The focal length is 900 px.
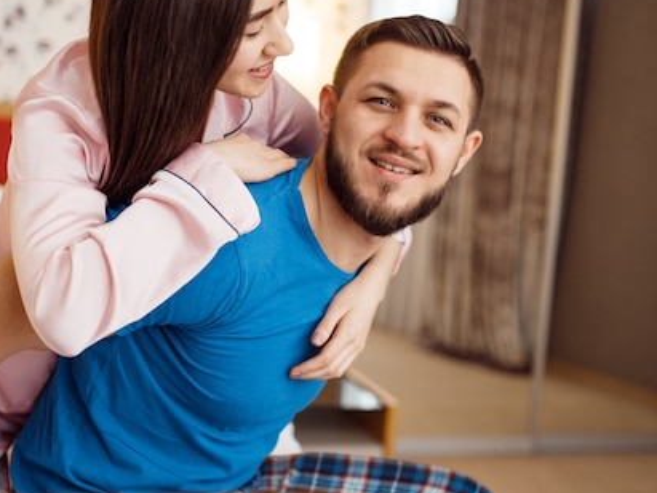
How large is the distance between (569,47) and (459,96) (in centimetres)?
234

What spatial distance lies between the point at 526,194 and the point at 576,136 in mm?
365

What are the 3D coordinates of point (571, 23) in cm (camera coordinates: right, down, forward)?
(91, -84, 343)

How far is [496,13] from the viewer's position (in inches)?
137

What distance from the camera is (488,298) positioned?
3.67 metres

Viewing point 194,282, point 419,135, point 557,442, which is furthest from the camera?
point 557,442

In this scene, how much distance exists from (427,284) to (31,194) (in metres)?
2.73

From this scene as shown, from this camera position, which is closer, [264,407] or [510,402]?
[264,407]

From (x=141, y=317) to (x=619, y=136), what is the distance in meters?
3.24

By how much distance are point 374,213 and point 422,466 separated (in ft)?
1.29

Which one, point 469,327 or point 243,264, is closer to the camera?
point 243,264

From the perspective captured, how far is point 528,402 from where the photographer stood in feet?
11.8

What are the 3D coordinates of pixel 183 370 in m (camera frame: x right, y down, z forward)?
(-0.18, 0.16, 1.11)

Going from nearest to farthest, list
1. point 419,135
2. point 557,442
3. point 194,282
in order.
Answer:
point 194,282 < point 419,135 < point 557,442

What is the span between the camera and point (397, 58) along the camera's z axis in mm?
1262

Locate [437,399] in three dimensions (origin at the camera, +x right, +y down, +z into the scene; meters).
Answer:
(0.43, 0.60, 3.52)

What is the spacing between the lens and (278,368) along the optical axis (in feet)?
3.91

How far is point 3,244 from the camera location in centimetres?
116

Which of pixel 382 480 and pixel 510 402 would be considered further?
pixel 510 402

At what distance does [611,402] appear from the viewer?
384 cm

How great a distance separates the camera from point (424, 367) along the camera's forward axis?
3557 mm

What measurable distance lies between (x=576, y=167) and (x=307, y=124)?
2.52 m

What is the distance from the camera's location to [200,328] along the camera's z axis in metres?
1.10
